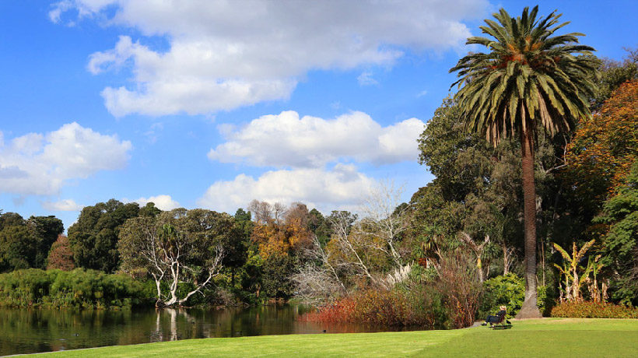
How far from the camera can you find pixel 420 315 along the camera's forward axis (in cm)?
2992

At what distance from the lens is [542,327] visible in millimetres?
21172

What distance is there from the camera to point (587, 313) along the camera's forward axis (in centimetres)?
2661

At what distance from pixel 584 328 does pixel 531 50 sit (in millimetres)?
15371

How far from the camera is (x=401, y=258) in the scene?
41188mm

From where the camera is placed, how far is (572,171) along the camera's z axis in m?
35.3

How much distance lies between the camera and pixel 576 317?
88.4ft

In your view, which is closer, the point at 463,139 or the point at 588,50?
the point at 588,50

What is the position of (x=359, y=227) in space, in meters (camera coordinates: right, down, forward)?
(3.44, 4.10, 42.53)

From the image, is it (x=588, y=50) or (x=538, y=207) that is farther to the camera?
(x=538, y=207)

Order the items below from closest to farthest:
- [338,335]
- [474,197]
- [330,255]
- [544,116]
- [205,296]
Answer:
[338,335] → [544,116] → [474,197] → [330,255] → [205,296]

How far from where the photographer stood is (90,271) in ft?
173

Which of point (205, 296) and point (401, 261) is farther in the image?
point (205, 296)

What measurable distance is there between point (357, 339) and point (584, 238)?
25245mm

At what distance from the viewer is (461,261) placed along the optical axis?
29672 mm

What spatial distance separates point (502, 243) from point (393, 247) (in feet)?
27.6

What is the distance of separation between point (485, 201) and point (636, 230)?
39.2ft

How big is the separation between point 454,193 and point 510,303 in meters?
12.4

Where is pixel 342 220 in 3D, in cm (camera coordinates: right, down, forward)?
(243, 427, 5172)

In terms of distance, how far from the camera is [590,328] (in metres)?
19.9

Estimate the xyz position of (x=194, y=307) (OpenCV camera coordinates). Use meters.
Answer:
(-13.82, 14.17, 55.84)

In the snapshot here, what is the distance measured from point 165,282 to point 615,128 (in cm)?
4623

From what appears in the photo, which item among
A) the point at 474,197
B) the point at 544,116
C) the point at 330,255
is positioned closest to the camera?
the point at 544,116
